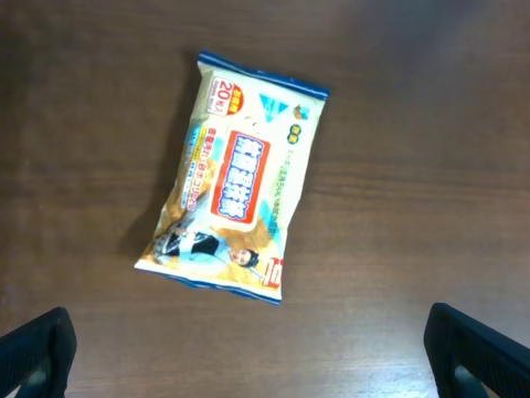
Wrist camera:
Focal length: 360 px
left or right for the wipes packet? left
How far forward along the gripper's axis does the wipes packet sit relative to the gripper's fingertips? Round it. approx. 23 cm
